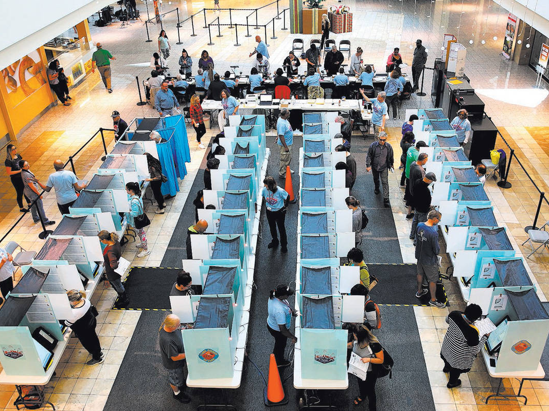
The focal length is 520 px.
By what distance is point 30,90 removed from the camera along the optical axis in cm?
1493

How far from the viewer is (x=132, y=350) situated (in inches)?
294

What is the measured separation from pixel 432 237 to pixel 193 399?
397cm

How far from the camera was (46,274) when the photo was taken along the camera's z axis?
710 cm

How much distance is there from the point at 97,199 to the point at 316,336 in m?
4.87

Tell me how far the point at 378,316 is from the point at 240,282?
6.08ft

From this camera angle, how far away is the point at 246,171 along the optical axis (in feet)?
29.9

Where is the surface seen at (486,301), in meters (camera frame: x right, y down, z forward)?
(2.65, 1.20, 6.51)

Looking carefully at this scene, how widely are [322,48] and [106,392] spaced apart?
632 inches

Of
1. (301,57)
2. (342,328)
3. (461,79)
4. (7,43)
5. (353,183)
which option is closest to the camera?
(342,328)

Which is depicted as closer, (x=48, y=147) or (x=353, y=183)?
(x=353, y=183)

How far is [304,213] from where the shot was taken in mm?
7844

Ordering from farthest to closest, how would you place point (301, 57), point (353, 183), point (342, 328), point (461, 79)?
point (301, 57)
point (461, 79)
point (353, 183)
point (342, 328)

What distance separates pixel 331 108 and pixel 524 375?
8.59 metres

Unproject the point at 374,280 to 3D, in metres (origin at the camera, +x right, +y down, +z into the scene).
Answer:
(1.40, 1.04, 7.25)

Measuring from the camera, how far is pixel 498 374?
20.6ft

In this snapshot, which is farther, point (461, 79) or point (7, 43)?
point (461, 79)

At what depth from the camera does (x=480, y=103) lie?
11798 mm

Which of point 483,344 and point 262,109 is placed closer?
point 483,344

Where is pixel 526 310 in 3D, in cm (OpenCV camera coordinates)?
(297, 124, 616)

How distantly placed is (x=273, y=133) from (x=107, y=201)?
6.14m

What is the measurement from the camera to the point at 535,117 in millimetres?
14390

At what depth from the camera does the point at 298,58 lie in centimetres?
1740
